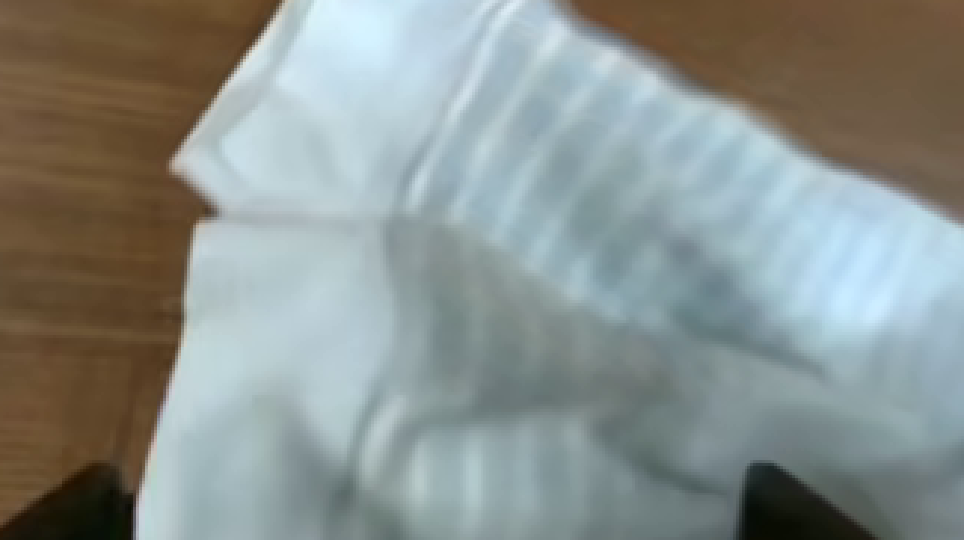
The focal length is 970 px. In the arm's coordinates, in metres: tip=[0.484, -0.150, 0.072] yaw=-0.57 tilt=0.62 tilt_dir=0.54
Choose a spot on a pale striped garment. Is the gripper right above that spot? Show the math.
Pale striped garment: pixel (550, 301)
Where the gripper would land: (296, 396)
Error right in the image ≈ 0.050 m
Error up in the image ≈ 0.017 m
Image right, in the arm's axes = (cos(yaw), sin(yaw)) = (cos(-0.57), sin(-0.57)) = (0.842, -0.540)
Image up, in the arm's axes = (-sin(yaw), cos(yaw)) = (0.540, 0.842)
Move = error right * image right + error up * image up = 0.050 * (0.842, -0.540) + 0.017 * (0.540, 0.842) = (0.051, -0.013) m
New position = tip + move = (0.484, -0.150) + (0.051, -0.013) = (0.535, -0.163) m
Distance to move = sqrt(0.051^2 + (-0.013)^2) = 0.053 m
Lined up (within 0.02 m)? 0.053 >= 0.02, so no
